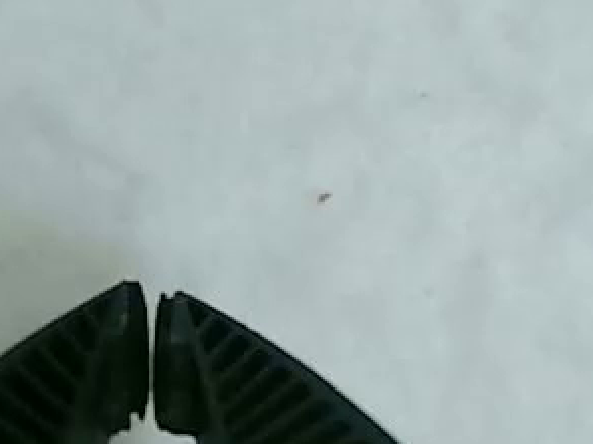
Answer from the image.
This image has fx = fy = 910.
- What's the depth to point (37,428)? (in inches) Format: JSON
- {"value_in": 4.1}
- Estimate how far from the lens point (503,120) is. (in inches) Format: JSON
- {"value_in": 7.2}
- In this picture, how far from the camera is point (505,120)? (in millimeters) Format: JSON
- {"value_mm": 183}
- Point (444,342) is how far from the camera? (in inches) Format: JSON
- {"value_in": 6.9}
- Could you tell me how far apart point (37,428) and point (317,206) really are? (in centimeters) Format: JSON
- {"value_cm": 8.3}
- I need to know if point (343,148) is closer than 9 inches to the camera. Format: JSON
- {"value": true}
